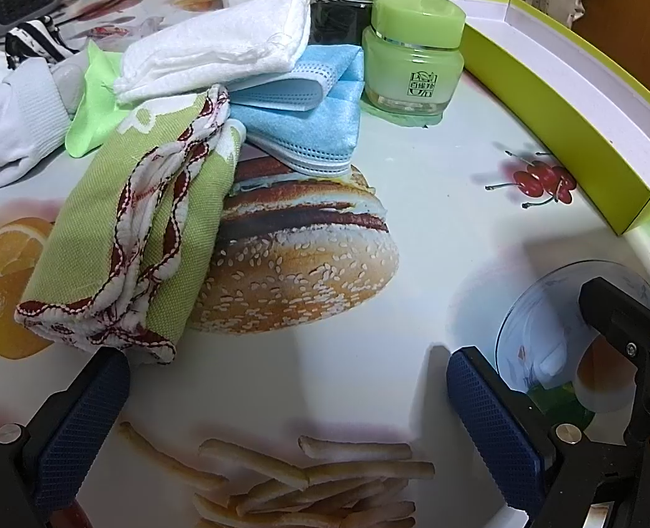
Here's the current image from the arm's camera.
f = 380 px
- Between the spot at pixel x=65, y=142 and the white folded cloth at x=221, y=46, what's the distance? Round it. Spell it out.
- Ten centimetres
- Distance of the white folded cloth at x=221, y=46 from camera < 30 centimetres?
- Yes
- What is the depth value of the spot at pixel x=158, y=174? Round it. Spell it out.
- Eleven centimetres
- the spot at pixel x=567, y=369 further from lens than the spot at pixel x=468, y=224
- No
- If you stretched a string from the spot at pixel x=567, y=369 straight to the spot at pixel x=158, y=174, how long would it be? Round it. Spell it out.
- Sixteen centimetres
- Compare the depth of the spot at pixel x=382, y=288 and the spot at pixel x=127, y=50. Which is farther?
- The spot at pixel x=127, y=50
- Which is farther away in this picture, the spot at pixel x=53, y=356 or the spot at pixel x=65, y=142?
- The spot at pixel x=65, y=142
